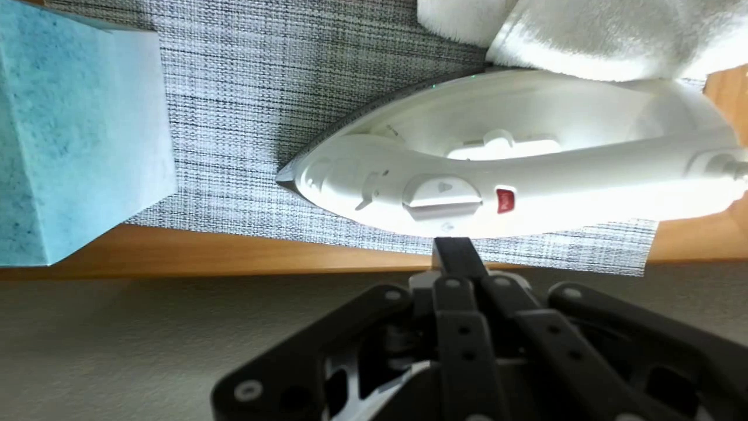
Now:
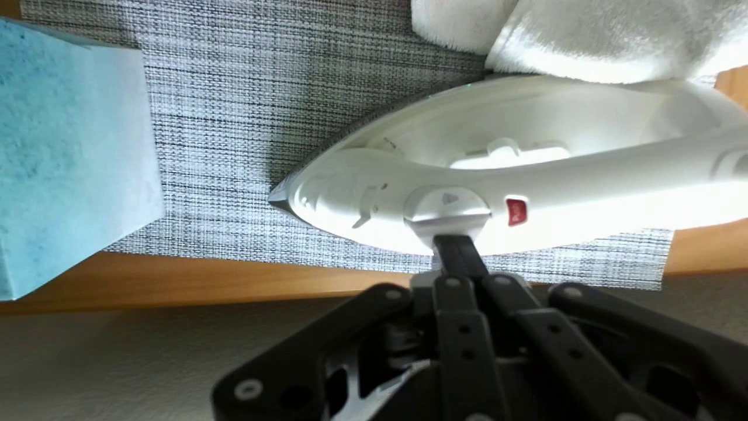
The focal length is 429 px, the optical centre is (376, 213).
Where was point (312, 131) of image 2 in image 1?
[319, 115]
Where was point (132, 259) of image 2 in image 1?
[146, 231]
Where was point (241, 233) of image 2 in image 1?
[248, 210]
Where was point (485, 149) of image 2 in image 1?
[482, 140]
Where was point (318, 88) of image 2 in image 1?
[326, 74]
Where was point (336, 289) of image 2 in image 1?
[337, 266]
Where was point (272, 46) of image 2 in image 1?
[282, 32]
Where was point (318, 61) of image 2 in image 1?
[326, 48]
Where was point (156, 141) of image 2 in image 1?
[171, 121]
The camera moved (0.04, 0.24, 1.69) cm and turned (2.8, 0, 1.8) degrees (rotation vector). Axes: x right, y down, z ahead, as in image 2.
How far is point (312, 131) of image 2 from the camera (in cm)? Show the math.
Match in image 1: (319, 115)
Lens distortion: small
Without the rotation = (319, 115) rotated by (-2.8, 0, -1.8) degrees = (317, 139)
Shift in y = 139 - 131 = 8 px, too small to triangulate
Estimated depth ≈ 28.3 cm
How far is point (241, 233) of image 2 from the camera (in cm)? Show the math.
Match in image 1: (248, 210)
Lens distortion: small
Without the rotation = (248, 210) rotated by (-2.8, 0, -1.8) degrees = (248, 235)
Shift in x = 248 - 241 = 7 px, too small to triangulate
Estimated depth ≈ 29.9 cm
